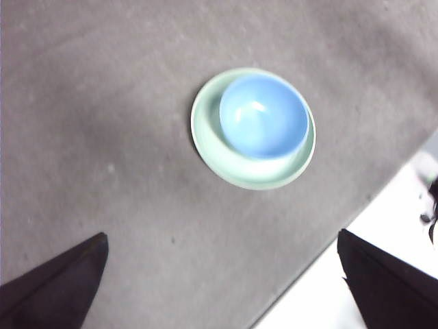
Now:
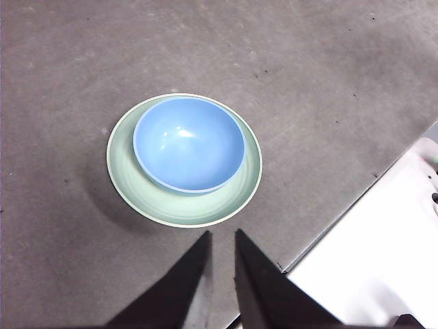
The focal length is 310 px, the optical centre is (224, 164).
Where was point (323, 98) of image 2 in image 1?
[325, 115]
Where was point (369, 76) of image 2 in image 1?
[374, 84]
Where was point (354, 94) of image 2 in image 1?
[357, 108]
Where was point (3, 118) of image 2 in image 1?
[14, 162]
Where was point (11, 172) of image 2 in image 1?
[30, 219]
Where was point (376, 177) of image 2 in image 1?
[369, 199]
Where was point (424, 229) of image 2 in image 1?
[408, 251]
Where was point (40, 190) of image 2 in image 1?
[59, 235]
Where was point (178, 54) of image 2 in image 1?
[179, 73]
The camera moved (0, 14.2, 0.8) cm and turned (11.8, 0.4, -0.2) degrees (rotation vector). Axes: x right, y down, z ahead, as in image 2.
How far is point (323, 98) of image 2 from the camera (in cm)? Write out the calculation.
Same point in image 1: (325, 115)
Lens distortion: small
With the camera's turn undone = (325, 115) rotated by (-11.8, -0.4, 0.2) degrees = (322, 180)
Disparity in y = 180 - 98 = 82 px
Pixels from centre = 180 - 164 = 16 px
Depth = (focal length * move down - pixels from centre * move ahead) / disparity = (310 * 14.2 - 16 * 0.8) / 82 = (4402 - 12.8) / 82 = 4389.2 / 82 = 53.5 cm
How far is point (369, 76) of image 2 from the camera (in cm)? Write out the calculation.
Same point in image 1: (374, 84)
Lens distortion: small
With the camera's turn undone = (374, 84) rotated by (-11.8, -0.4, 0.2) degrees = (367, 150)
Disparity in y = 150 - 76 = 74 px
Pixels from centre = 150 - 164 = -14 px
Depth = (focal length * move down - pixels from centre * move ahead) / disparity = (310 * 14.2 - (-14) * 0.8) / 74 = (4402 - (-11.2)) / 74 = 4413.2 / 74 = 59.6 cm
